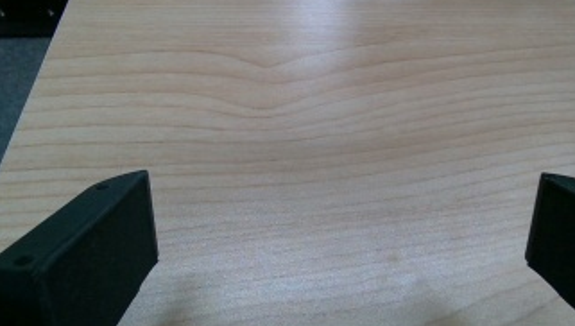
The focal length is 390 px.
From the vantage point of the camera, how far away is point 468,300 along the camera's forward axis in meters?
0.111

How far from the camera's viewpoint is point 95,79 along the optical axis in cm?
16.0

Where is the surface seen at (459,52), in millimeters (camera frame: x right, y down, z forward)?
(81, -52, 178)

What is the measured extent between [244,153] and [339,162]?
34 millimetres

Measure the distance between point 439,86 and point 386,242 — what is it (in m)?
0.079

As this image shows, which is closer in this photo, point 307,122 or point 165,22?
point 307,122

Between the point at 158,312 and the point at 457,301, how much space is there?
8.4 centimetres

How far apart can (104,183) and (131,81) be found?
9.1cm

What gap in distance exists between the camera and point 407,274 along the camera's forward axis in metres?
0.115

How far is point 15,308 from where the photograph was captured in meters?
0.057

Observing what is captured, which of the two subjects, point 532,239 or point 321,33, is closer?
point 532,239

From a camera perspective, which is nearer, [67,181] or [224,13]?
[67,181]

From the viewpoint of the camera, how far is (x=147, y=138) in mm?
143

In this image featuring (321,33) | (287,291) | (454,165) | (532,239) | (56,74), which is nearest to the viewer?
(532,239)

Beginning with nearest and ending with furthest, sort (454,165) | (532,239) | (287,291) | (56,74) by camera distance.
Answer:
(532,239) < (287,291) < (454,165) < (56,74)

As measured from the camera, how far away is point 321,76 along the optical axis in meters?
0.165

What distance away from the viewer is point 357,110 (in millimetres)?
154

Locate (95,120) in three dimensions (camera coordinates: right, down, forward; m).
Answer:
(-0.071, -0.016, 0.147)

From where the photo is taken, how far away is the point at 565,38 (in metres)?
0.188

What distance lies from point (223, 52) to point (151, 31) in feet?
0.119

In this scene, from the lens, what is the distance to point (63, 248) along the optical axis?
6.1 cm

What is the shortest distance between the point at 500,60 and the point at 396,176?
0.089 meters

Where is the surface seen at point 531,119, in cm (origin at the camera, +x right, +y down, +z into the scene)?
(10.0, -1.8, 15.4)
